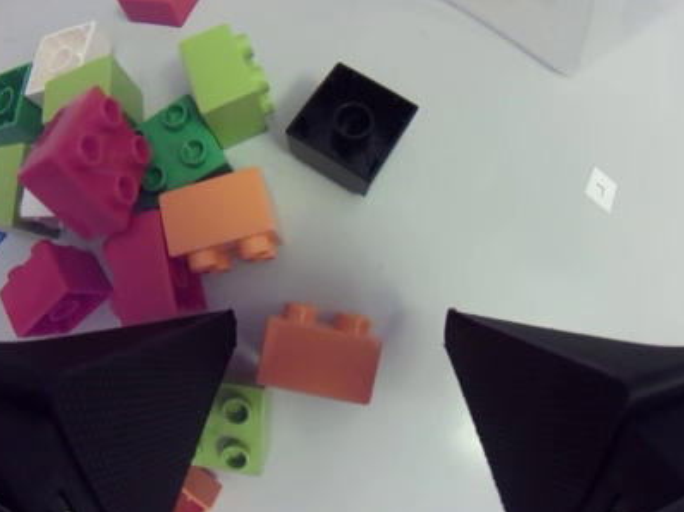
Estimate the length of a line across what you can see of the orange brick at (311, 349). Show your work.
True size ≈ 3.1 cm
Edges: (263, 340), (377, 363)
Apparent size = √((377 - 263)² + (363 - 340)²) = 116 px
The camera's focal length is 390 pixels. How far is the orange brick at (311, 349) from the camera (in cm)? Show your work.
Depth = focal length × true size / apparent size = 390 × 3.1 / 116 = 10.4 cm
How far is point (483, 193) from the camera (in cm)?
14.3
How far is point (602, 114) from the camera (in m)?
0.155
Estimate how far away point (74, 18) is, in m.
0.151
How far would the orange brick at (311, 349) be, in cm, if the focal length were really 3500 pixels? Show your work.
Depth = focal length × true size / apparent size = 3500 × 3.1 / 116 = 93.5 cm
